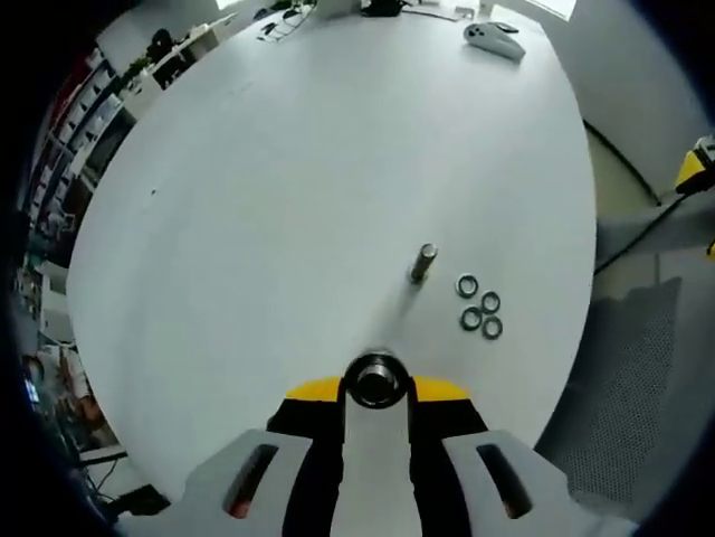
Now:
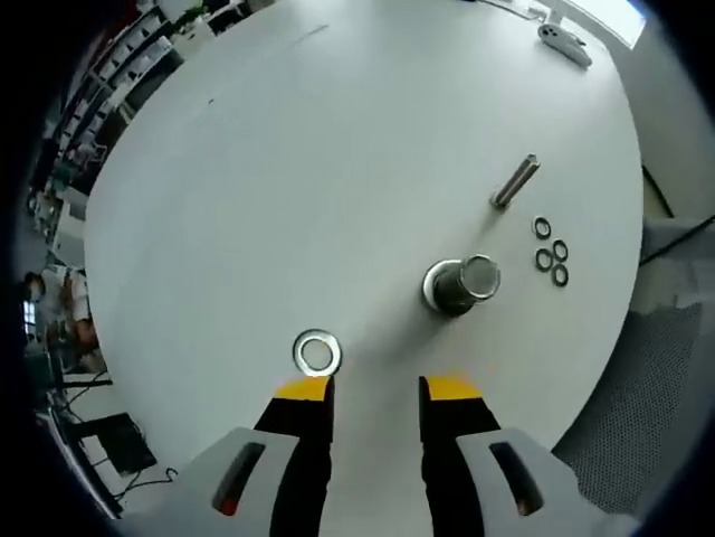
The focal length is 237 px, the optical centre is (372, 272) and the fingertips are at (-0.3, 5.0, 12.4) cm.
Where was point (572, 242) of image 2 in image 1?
[505, 287]
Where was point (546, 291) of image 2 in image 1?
[478, 348]
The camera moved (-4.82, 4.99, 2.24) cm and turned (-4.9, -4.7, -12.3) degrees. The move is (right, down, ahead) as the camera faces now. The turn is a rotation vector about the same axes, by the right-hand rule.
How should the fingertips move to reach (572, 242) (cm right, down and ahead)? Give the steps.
In image 1: (505, 287)
Lens distortion: too large to triangulate
Estimated depth ≈ 14.8 cm
Right of the camera ≈ 17.2 cm
Down from the camera ≈ -2.6 cm
Offset = (right, down, depth) - fingertips = (17.2, -2.6, 14.8) - (-0.3, 5.0, 12.4) = (17.5, -7.6, 2.4) cm
If I closed now, would that point be between the fingertips? no
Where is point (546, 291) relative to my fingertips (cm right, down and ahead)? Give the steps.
In image 1: (478, 348)
Lens distortion: too large to triangulate
Estimated depth ≈ 14.6 cm
Right of the camera ≈ 13.5 cm
Down from the camera ≈ 1.4 cm
Offset = (right, down, depth) - fingertips = (13.5, 1.4, 14.6) - (-0.3, 5.0, 12.4) = (13.8, -3.6, 2.2) cm
If I closed now, would that point be between the fingertips? no
